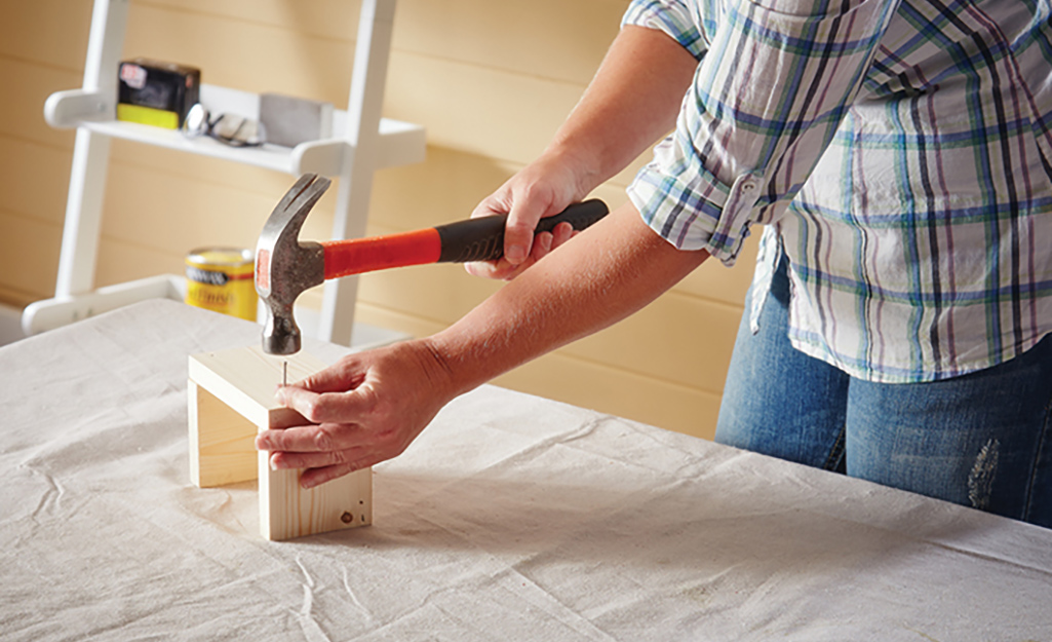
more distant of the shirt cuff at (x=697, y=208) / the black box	The black box.
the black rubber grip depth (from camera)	4.6 ft.
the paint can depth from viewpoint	6.7 ft.
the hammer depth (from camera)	4.3 ft.
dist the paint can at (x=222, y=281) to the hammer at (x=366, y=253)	2.6 ft.
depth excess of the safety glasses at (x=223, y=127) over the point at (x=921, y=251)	2.5 ft.
